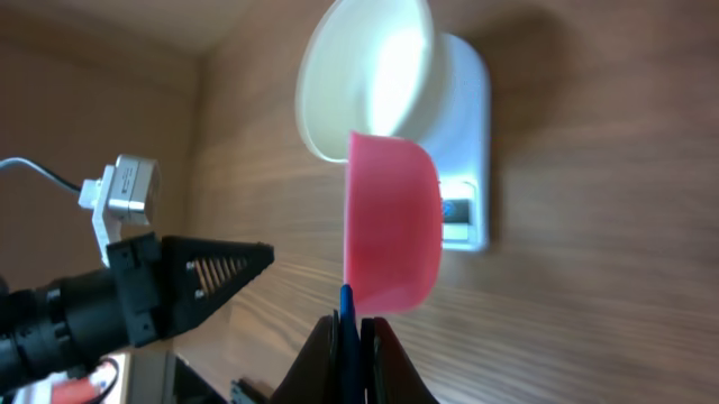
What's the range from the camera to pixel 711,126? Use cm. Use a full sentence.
The distance from the camera to pixel 711,126 is 22.7 centimeters.
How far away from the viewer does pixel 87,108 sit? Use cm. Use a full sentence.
Pixel 87,108 appears at a camera distance of 82.3 centimeters.
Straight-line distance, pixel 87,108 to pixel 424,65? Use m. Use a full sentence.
Between pixel 87,108 and pixel 424,65, the distance is 0.872 meters.
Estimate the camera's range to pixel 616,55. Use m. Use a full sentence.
The distance from the camera to pixel 616,55 is 0.268 meters.
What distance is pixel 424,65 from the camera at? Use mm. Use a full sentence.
The distance between the lens and pixel 424,65 is 270 millimeters.
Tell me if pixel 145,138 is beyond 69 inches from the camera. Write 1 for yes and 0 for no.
0
